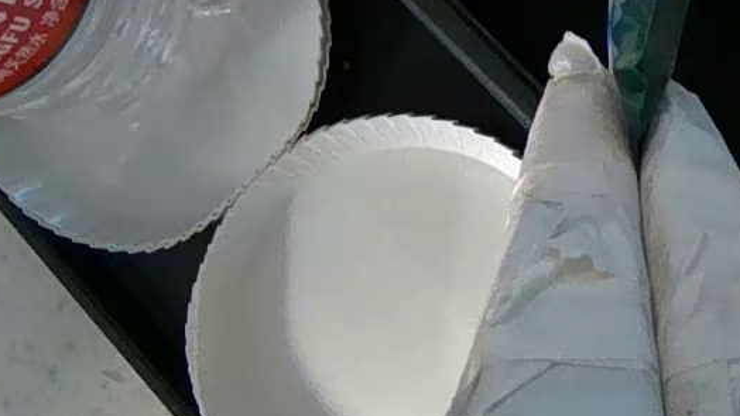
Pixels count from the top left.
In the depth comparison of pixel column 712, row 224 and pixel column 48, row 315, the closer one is pixel column 712, row 224.
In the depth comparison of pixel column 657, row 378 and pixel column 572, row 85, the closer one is pixel column 657, row 378.
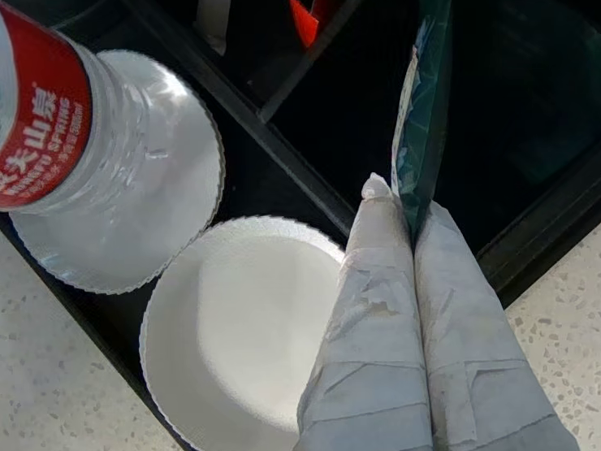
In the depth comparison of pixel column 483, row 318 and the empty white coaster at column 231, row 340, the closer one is pixel column 483, row 318.
